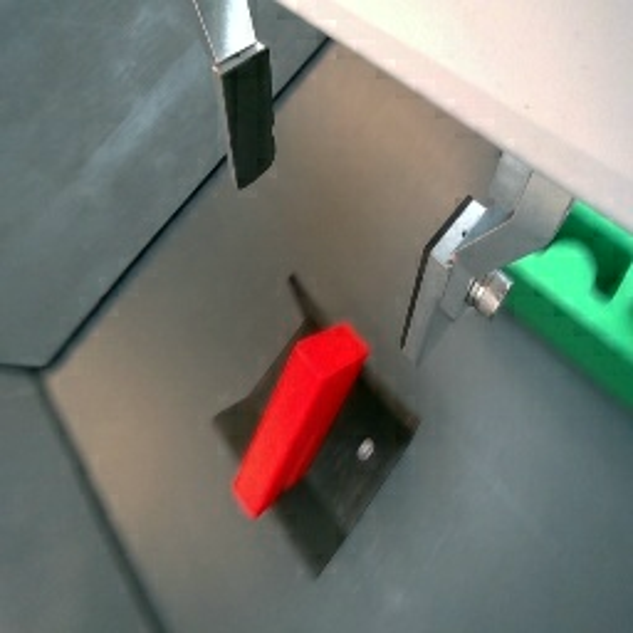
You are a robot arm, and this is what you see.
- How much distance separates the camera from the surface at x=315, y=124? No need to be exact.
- 41 cm
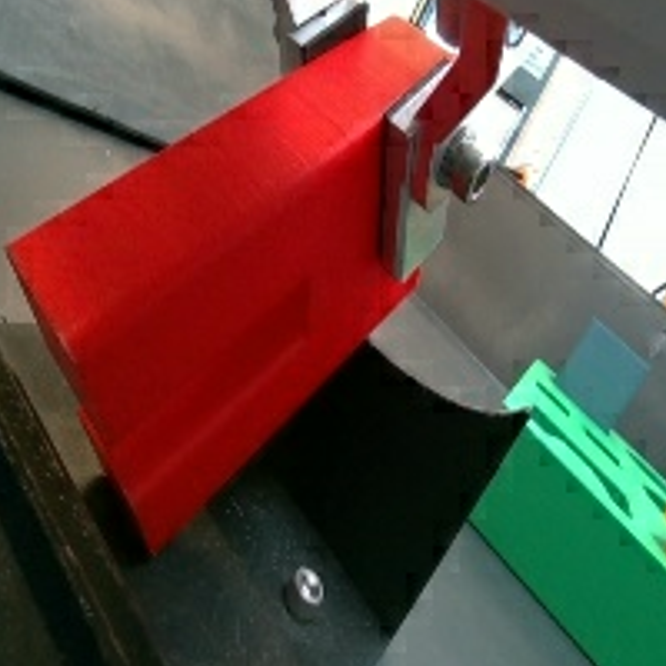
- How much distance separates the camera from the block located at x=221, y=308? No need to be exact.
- 10 cm
